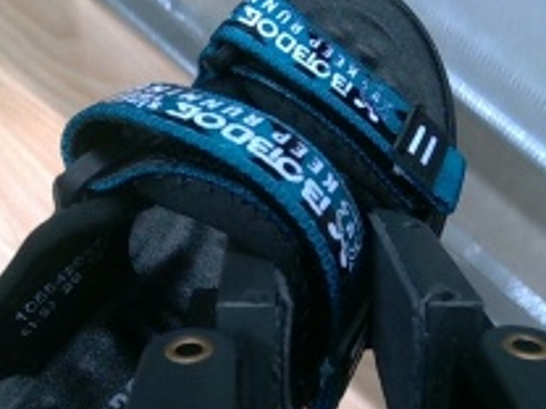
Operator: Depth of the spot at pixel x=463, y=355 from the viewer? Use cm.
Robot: 7.4 cm
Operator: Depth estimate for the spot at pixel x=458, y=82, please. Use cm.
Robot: 20.5 cm
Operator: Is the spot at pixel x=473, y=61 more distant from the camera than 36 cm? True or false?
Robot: false
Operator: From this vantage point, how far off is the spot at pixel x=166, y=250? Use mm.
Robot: 106 mm
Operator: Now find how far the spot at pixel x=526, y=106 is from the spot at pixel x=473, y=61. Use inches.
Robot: 1.0 in
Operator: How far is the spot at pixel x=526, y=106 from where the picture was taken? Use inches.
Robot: 8.0 in
